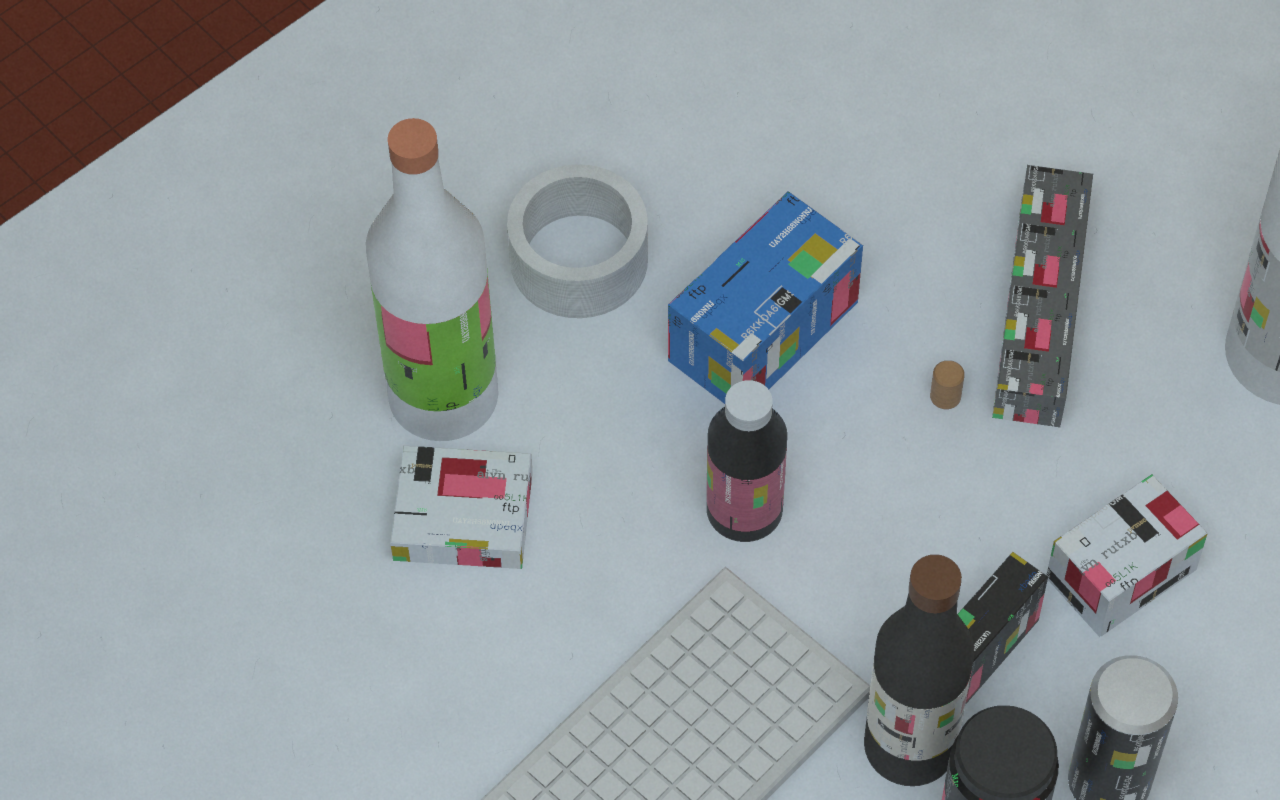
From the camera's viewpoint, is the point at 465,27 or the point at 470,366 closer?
the point at 470,366

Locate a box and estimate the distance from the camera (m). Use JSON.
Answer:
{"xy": [1126, 555], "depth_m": 2.041}

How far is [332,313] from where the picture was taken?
220.5 cm

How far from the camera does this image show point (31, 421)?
2162 mm

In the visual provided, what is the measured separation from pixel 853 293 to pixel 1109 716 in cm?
41.6

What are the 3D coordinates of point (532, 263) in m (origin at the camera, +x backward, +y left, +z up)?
(-2.167, 0.074, 0.094)

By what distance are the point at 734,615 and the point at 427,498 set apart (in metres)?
0.220

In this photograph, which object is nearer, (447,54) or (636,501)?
(636,501)

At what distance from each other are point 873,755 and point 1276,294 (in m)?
0.402

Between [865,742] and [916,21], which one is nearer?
[865,742]

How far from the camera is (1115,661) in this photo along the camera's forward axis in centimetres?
191.3

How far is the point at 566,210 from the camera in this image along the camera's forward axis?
2238mm

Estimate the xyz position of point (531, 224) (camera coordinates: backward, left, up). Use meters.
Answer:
(-2.220, 0.076, 0.124)

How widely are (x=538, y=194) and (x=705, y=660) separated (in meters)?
0.368

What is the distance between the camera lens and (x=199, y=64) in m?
3.127

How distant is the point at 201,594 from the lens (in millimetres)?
2092

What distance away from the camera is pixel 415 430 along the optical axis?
214.7 centimetres

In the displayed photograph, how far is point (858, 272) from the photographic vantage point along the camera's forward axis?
216.8cm
